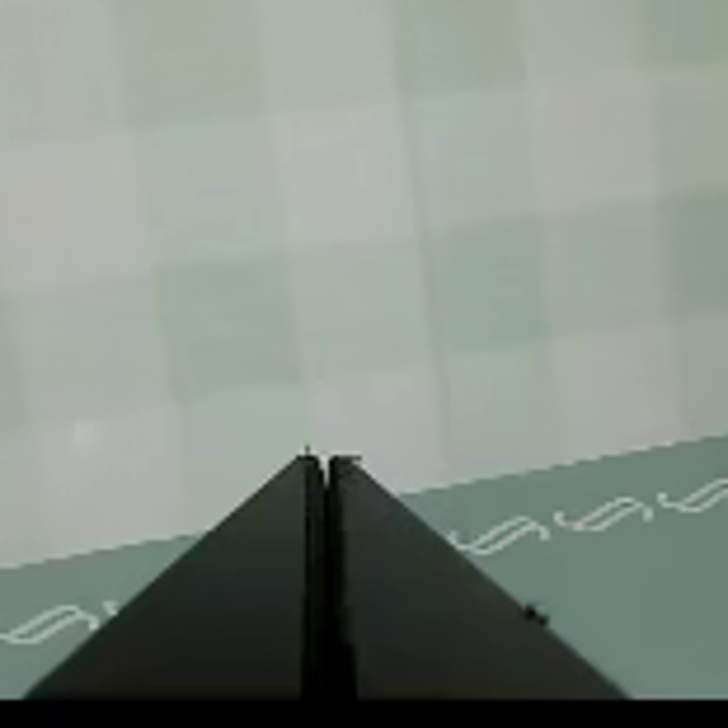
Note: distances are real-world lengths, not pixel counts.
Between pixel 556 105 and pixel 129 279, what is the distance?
0.139 meters

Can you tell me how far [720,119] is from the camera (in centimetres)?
35.4

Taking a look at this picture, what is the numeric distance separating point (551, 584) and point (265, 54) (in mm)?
186

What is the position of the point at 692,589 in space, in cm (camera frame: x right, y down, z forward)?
(10.7, 7.3, 37.2)

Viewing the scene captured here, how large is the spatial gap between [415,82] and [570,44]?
50mm

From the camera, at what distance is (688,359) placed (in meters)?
0.362

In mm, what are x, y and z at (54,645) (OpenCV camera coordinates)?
(-90, 82, 329)

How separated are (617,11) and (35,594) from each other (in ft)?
0.807

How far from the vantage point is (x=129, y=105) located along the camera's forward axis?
1.037 feet

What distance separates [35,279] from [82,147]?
0.129ft

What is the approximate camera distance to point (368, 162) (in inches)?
13.07

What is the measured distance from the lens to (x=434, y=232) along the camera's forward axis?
0.339m

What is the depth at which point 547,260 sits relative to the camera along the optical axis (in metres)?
0.347

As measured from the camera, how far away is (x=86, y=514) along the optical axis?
326 mm

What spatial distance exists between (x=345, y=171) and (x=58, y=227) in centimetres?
8.4

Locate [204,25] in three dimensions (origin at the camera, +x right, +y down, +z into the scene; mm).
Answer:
(-46, -97, 318)

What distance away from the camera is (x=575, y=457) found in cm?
35.8

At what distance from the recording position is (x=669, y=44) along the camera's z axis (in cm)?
34.8
